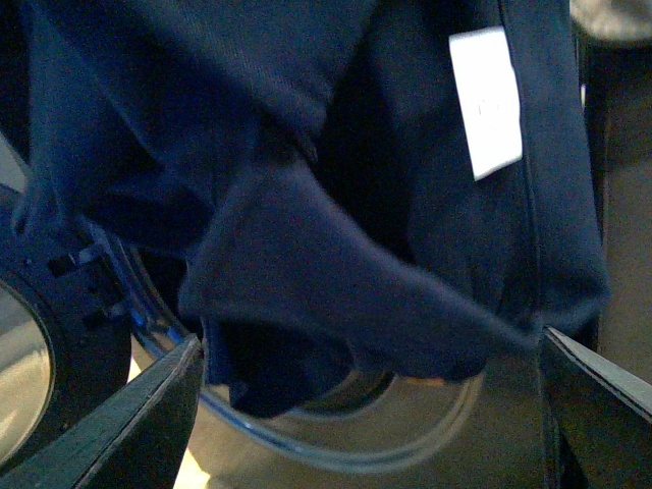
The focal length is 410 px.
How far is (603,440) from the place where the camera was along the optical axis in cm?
7.9

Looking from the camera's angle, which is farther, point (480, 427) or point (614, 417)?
point (480, 427)

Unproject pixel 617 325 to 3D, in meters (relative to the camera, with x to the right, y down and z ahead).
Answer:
(0.182, 0.048, 0.251)

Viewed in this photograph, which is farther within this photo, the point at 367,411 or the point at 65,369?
the point at 65,369

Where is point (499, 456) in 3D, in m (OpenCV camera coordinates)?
(0.143, 0.171, 0.331)

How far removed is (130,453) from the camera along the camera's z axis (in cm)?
7.1

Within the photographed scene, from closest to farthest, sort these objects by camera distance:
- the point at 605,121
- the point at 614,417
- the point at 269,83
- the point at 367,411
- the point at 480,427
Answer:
the point at 614,417
the point at 269,83
the point at 605,121
the point at 480,427
the point at 367,411

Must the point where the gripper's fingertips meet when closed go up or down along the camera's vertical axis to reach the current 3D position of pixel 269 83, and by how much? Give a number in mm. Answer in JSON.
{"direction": "up", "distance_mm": 64}

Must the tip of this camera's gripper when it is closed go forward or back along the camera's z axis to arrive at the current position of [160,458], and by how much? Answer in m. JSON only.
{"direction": "back", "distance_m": 0.020}

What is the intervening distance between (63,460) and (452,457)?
37.1 cm

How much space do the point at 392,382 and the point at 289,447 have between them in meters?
0.214

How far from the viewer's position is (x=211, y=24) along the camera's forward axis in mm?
96

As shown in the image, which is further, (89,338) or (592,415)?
(89,338)

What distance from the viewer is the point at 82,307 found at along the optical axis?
1.559 ft

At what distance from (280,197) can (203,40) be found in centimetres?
4.4

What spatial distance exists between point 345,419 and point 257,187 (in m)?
0.384

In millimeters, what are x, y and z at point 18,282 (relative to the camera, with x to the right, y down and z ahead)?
(-328, 36, 428)

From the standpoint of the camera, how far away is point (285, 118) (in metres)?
0.107

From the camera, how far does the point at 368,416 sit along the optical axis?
41.3 cm

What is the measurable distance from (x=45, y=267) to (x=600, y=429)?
1.691 feet

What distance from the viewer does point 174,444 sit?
8.6cm

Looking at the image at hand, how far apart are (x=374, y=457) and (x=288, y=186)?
15.85 inches

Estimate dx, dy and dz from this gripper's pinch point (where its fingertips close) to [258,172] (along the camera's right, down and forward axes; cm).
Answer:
(-2.7, -4.4, 1.4)

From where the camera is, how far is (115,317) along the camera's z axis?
19.85 inches

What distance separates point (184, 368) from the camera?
0.090m

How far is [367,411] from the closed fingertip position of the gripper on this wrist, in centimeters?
34.4

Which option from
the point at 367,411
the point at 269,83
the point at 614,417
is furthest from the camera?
the point at 367,411
